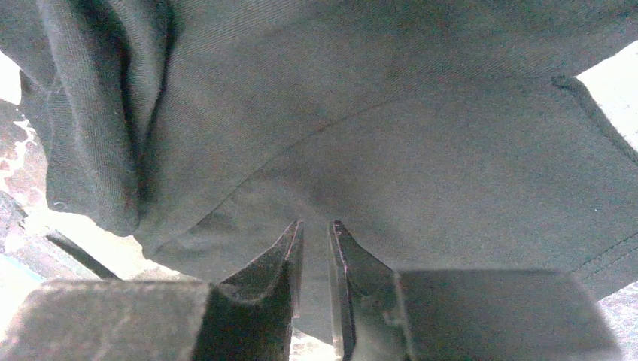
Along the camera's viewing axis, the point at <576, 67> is 10 centimetres out.
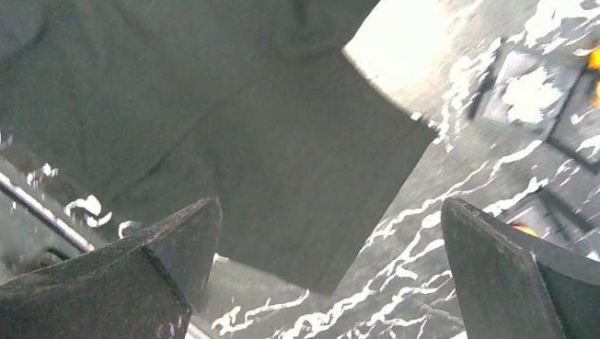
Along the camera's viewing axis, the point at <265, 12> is 29 centimetres out.
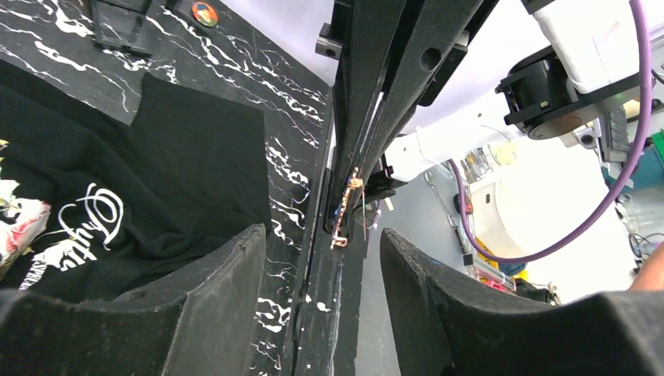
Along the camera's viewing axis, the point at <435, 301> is 7 centimetres out.
